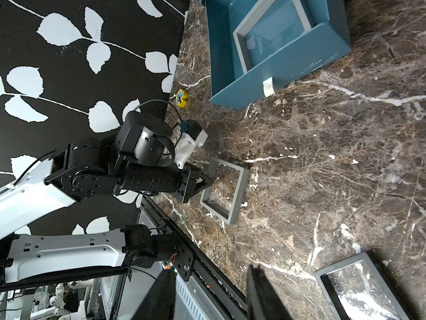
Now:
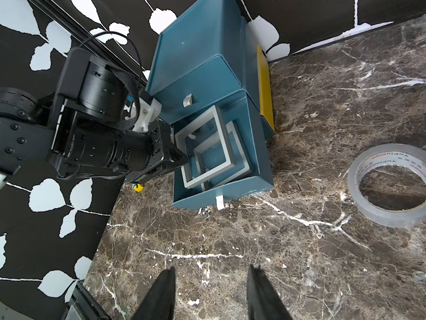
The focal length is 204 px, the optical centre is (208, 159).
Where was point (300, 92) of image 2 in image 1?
out of view
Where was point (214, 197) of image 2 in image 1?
[261, 81]
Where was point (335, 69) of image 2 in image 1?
out of view
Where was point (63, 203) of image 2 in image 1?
[118, 124]
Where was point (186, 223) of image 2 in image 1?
[232, 130]
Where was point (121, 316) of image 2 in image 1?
[178, 217]
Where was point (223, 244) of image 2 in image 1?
[273, 146]
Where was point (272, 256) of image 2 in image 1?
[337, 152]
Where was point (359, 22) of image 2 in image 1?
out of view
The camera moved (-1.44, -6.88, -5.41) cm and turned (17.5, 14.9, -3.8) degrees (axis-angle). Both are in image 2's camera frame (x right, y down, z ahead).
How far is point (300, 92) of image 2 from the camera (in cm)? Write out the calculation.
Match in image 1: out of view, so can't triangulate
Depth by eye ~ 45.7 cm
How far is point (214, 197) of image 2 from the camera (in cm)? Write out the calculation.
Match in image 1: (261, 81)
Lens distortion: small, but non-square pixels can throw off triangulation
Depth by eye ~ 37.2 cm
